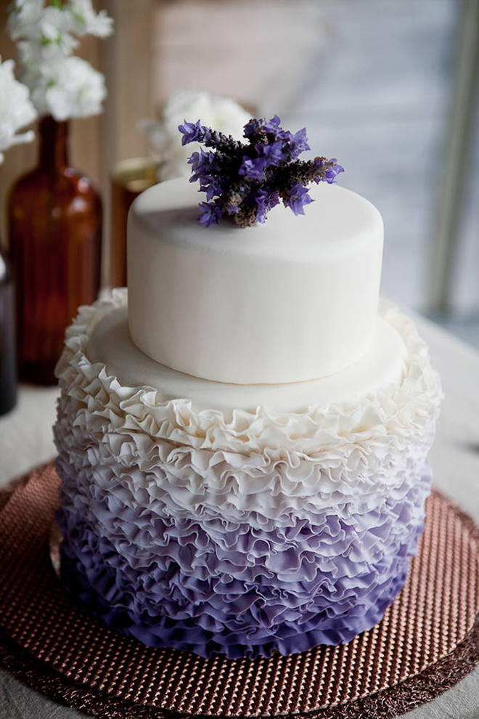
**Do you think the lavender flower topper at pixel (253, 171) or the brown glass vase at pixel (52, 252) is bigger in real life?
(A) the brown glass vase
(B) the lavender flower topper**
(A) the brown glass vase

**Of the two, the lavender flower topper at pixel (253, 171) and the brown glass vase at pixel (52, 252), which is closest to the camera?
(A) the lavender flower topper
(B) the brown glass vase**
(A) the lavender flower topper

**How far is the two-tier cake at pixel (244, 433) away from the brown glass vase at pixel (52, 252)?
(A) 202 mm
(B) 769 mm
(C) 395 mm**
(C) 395 mm

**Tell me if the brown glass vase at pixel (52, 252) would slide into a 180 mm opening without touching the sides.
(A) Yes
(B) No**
(A) Yes

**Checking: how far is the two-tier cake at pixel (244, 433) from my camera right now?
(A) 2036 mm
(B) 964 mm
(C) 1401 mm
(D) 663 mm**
(D) 663 mm

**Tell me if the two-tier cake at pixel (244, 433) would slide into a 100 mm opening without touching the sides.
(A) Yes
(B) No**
(B) No

